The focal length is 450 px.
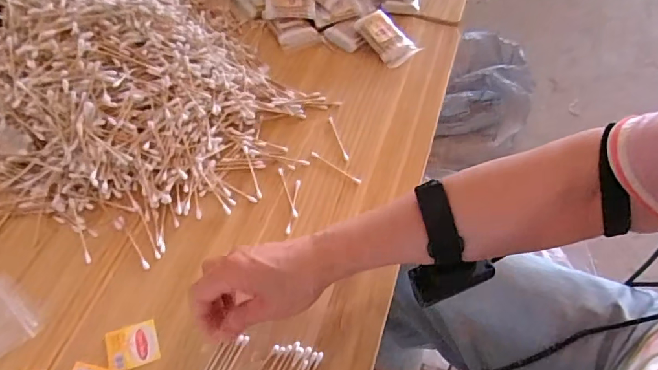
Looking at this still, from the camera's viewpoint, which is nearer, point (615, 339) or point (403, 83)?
point (615, 339)

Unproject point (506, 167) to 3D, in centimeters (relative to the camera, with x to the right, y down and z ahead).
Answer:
(13.9, -1.3, 35.3)

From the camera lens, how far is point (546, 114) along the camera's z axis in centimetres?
150.5

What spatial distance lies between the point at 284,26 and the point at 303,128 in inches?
8.24

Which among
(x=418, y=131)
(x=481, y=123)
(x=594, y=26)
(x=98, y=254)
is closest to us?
(x=98, y=254)

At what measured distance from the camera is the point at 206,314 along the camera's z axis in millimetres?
380

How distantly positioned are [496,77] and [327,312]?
103.4 centimetres

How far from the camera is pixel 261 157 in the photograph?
1.917ft

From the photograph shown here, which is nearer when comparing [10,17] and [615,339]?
[615,339]

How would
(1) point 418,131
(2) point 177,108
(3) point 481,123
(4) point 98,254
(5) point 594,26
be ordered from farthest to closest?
(5) point 594,26
(3) point 481,123
(1) point 418,131
(2) point 177,108
(4) point 98,254

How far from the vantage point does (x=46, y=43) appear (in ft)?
1.75

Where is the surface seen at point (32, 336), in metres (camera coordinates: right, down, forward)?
(-0.281, 0.145, 0.437)

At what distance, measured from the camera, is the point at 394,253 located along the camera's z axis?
0.38 metres

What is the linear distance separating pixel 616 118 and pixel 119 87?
5.075 ft

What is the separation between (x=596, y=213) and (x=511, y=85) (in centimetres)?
103.0

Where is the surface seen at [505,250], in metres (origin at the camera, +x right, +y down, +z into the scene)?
(0.143, 0.053, 0.360)

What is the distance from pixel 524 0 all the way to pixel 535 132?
0.62 metres

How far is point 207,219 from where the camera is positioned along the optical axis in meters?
0.53

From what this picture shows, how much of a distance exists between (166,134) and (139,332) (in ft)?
0.75

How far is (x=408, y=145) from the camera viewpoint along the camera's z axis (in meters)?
0.63

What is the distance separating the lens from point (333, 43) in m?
0.74

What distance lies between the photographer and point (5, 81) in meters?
0.53

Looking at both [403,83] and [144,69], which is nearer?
[144,69]
